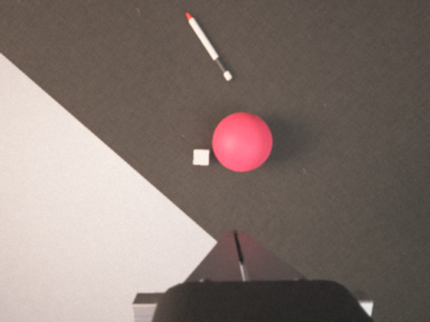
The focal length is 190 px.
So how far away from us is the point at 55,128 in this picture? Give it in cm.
102cm.
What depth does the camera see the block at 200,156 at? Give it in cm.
25cm.
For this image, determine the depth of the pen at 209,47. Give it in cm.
24cm.
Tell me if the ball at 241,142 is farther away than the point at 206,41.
No.
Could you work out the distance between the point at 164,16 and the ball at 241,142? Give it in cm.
19cm.
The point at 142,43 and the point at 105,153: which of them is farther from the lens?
The point at 105,153.
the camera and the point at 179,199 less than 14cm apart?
No.
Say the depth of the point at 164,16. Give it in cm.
24cm.
